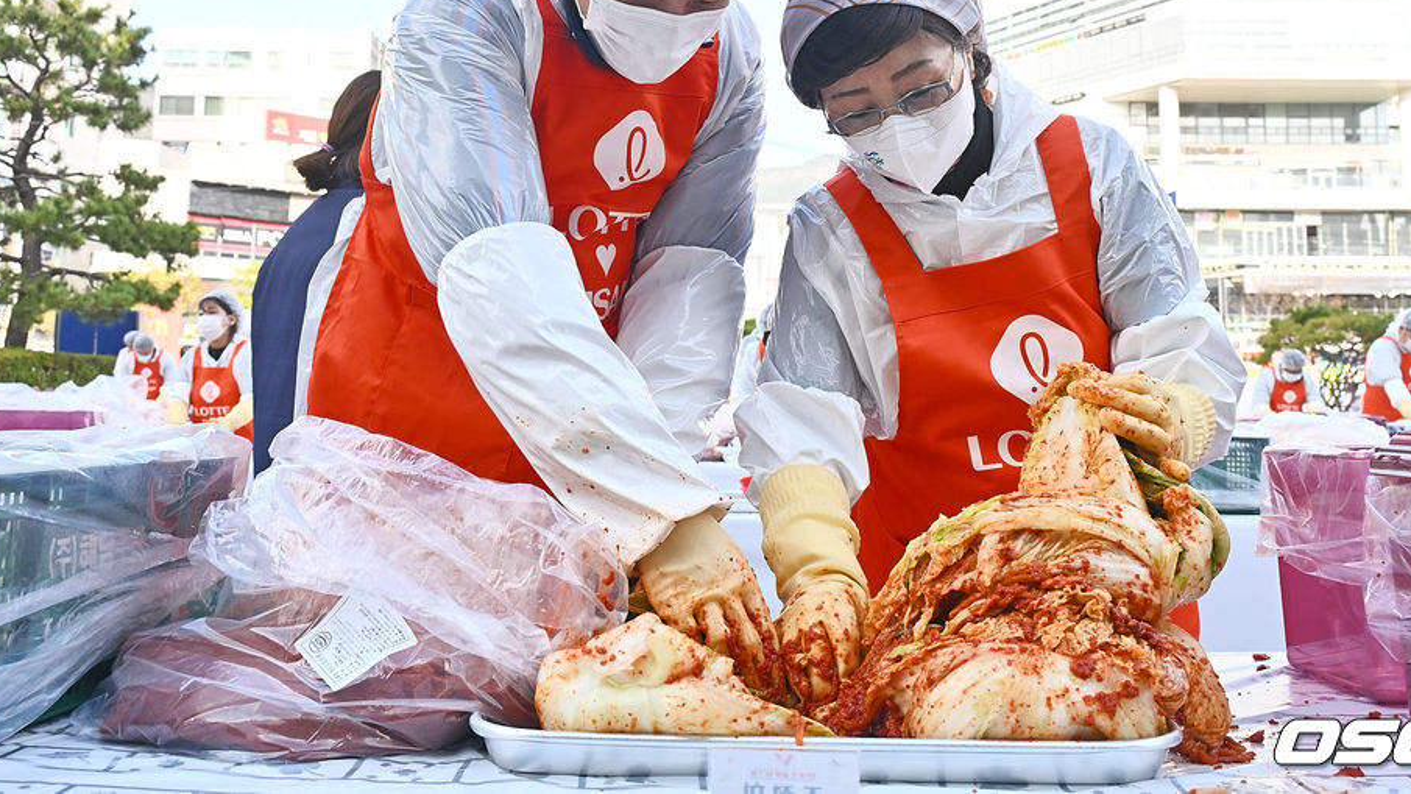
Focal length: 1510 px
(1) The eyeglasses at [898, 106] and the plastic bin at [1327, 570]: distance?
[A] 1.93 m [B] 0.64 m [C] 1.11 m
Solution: [B] 0.64 m
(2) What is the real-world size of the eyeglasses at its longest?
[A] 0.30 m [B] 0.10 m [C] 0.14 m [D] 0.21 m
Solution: [C] 0.14 m
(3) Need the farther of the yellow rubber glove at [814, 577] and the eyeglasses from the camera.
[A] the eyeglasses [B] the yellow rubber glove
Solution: [A] the eyeglasses
